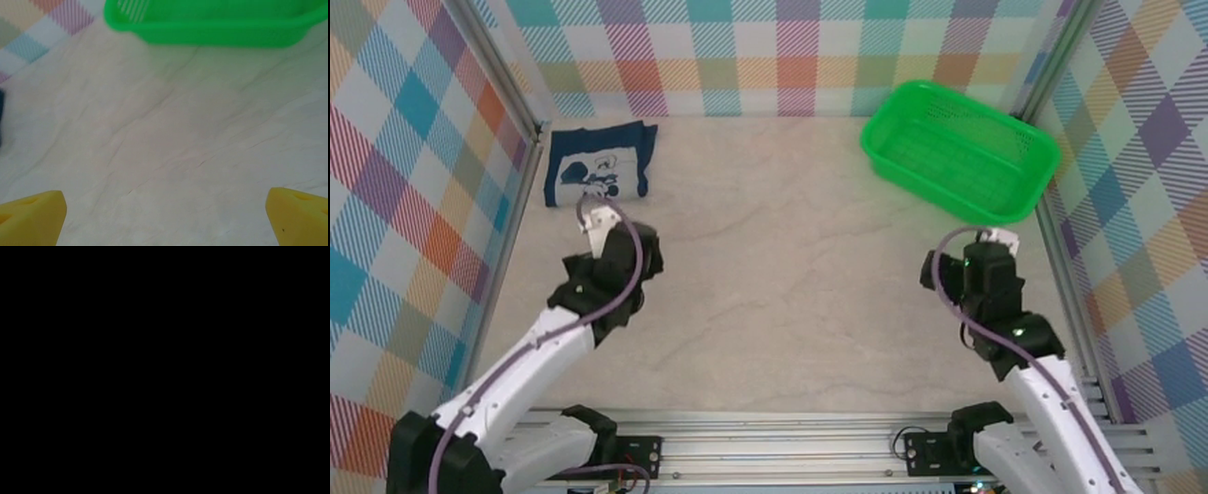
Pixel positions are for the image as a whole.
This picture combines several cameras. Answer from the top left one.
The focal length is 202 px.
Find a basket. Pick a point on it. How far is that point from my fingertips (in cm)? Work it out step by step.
Where the fingertips would meet: at (164, 199), depth ≈ 9.3 cm
Basket: at (215, 23), depth ≈ 28.3 cm
Forward = object depth − fingertip depth = 28.3 − 9.3 = 19.0 cm
Right of the fingertips ≈ 7.5 cm
Down from the fingertips ≈ -17.7 cm
Distance = √(forward² + right² + down²) = √(19.0² + 7.5² + (-17.7)²) = 27.0 cm
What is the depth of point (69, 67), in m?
0.527
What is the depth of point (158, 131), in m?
0.366
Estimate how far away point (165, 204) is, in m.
0.324
